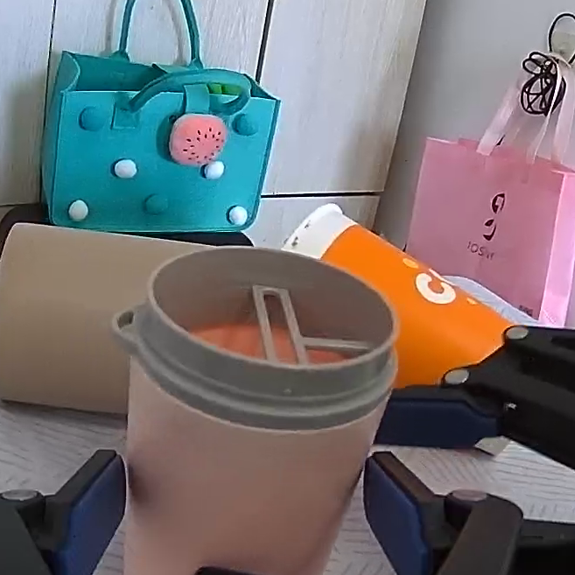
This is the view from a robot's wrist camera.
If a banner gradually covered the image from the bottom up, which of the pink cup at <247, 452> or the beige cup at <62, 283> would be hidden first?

the pink cup

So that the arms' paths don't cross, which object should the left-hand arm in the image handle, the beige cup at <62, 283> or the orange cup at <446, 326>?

the beige cup

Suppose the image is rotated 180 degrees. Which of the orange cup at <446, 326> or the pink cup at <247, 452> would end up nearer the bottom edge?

the orange cup

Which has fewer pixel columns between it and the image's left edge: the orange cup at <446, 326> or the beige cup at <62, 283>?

the beige cup

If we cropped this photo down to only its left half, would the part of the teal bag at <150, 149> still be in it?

yes

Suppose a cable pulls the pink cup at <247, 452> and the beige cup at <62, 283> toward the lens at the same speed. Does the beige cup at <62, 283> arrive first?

no

